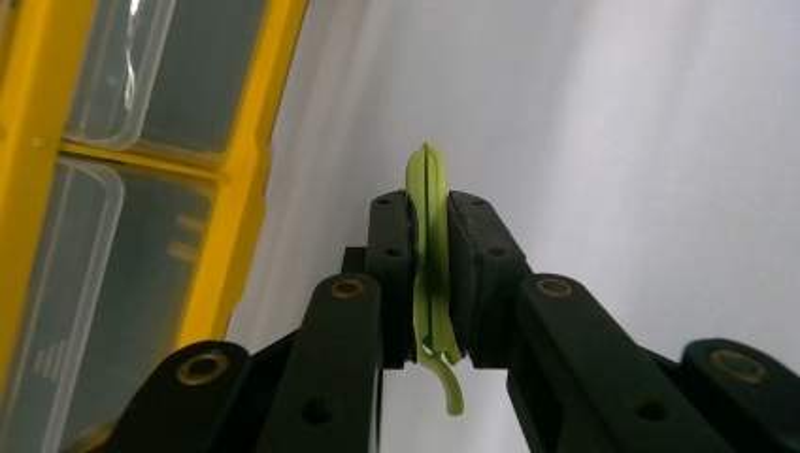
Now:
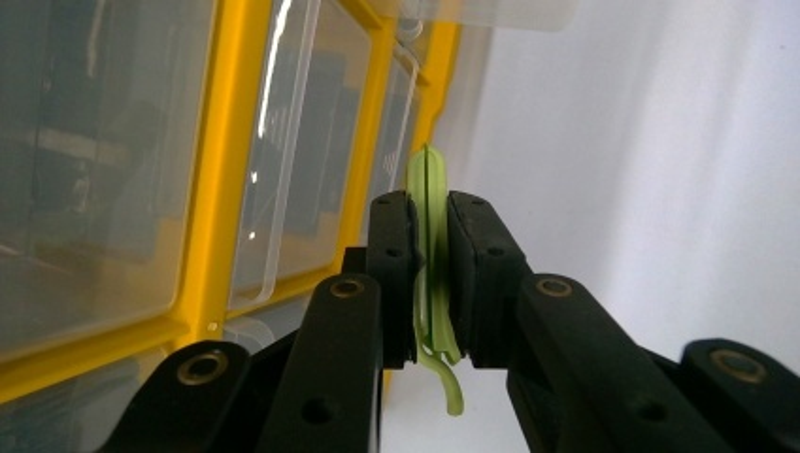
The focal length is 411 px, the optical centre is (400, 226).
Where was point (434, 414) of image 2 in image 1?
hidden
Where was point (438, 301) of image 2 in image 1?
moved
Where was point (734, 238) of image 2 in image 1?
[707, 187]
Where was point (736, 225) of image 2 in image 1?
[711, 168]
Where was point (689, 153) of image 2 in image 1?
[655, 63]
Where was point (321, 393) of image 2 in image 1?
on the gripper
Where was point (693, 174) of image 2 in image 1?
[658, 93]
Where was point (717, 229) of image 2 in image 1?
[686, 173]
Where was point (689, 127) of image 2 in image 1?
[657, 26]
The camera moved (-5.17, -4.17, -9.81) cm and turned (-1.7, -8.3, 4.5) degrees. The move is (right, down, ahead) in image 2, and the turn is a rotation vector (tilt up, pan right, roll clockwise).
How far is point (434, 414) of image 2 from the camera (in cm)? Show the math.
In image 1: hidden, so can't triangulate
Depth ≈ 32.1 cm
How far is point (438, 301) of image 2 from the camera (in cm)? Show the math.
In image 1: it moved, so can't triangulate
Depth ≈ 8.9 cm
